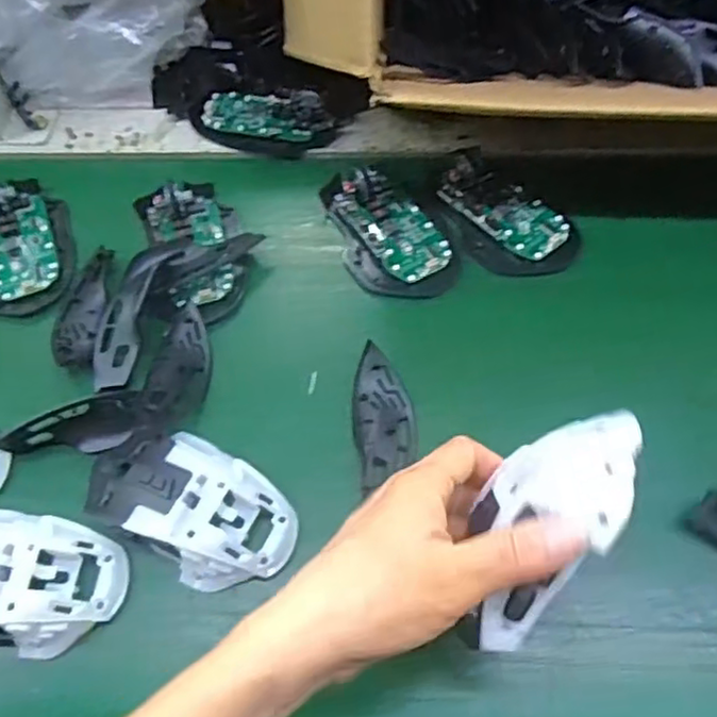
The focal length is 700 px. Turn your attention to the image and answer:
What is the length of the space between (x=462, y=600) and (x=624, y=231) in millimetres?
304

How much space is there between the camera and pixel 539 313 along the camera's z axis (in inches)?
17.99

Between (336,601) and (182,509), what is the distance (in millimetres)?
126

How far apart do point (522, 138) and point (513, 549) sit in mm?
364

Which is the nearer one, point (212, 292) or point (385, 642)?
point (385, 642)

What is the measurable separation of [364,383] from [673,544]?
18.9 centimetres

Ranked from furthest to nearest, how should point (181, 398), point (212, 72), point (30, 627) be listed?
point (212, 72)
point (181, 398)
point (30, 627)

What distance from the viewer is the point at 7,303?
0.462m

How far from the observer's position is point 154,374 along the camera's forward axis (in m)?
0.410

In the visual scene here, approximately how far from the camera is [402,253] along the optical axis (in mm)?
462

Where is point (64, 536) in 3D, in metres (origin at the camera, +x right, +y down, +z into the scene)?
(-0.151, 0.092, 0.360)

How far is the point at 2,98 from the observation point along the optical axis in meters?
0.540

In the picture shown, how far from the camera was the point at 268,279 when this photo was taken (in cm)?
46.4

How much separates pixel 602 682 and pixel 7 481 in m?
0.336

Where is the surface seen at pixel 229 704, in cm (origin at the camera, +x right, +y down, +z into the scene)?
(-4.5, 12.1, 24.4)

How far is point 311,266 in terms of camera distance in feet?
1.533

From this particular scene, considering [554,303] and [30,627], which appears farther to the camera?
[554,303]

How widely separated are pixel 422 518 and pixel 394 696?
0.129 m

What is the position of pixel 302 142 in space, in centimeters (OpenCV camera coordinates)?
(-4.2, -16.3, 52.7)

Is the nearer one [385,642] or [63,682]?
[385,642]

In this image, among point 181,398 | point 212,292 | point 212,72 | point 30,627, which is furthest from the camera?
point 212,72

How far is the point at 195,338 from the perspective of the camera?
43.7 cm

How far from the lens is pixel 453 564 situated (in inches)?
10.17
